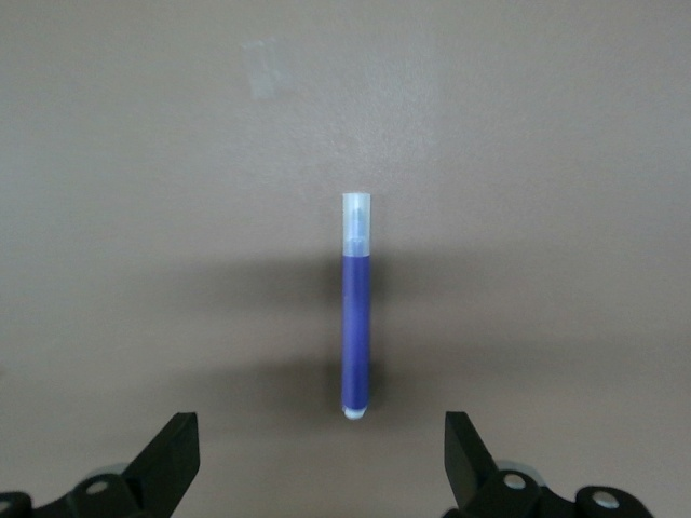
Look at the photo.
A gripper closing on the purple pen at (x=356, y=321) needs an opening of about 0.016 m.
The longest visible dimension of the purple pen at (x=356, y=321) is 0.133 m.
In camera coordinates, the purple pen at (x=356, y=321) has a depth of 0.242 m.
